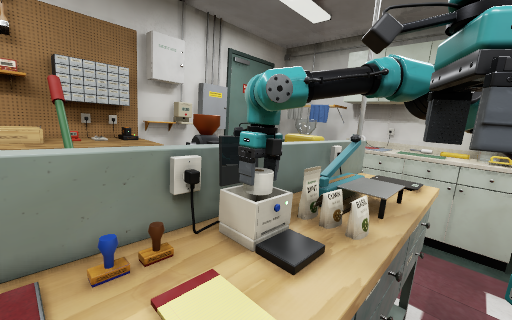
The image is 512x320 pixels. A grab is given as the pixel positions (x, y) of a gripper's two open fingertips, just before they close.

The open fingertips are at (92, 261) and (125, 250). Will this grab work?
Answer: Yes

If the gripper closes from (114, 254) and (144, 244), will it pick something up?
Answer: No

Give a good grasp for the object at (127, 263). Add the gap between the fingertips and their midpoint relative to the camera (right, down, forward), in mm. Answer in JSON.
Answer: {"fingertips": [[85, 266], [126, 243]], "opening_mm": 73, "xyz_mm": [-244, 155, 387]}

